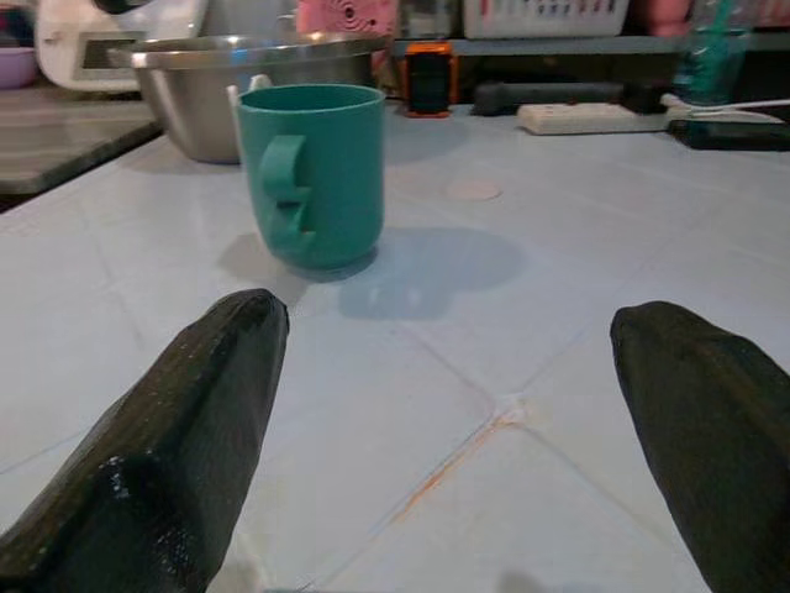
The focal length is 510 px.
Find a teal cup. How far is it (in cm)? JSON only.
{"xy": [311, 138], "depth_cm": 24.2}
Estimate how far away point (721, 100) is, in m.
0.626
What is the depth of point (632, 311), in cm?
9.6
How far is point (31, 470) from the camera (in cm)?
18.1
